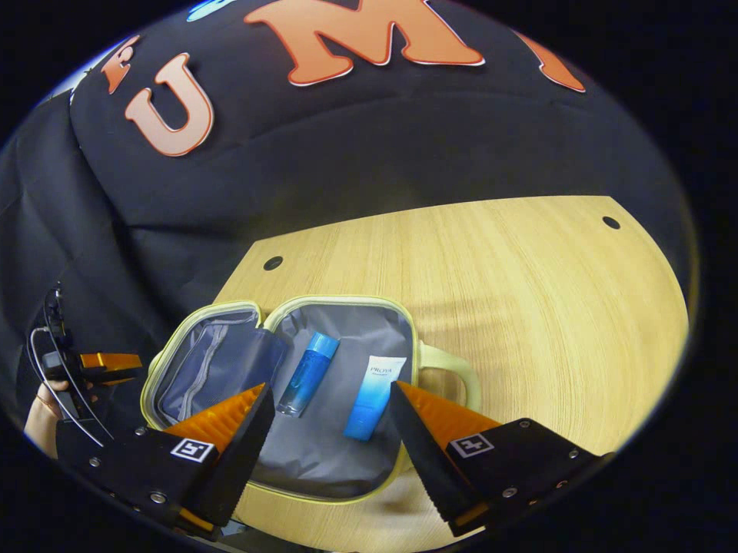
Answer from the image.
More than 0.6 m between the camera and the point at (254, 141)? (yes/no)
no
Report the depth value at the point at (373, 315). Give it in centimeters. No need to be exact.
32 cm
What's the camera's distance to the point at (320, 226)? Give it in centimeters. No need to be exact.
65 cm
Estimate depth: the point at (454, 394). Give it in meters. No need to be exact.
0.25 m
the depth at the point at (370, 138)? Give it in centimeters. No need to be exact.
40 cm
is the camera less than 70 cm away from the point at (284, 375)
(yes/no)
yes
